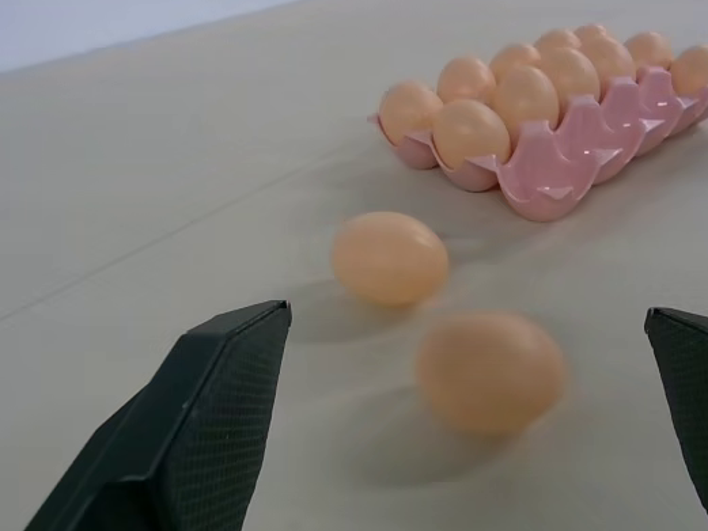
Q1. Which side of the image centre has room free of the pale orange egg at (x=466, y=126), right or left?
1. left
2. right
A1. 1. left

Q2. Were the photo reflected across its vertical midline, where would the pale orange egg at (x=466, y=126) end up, right or left?
1. left
2. right
A2. 1. left

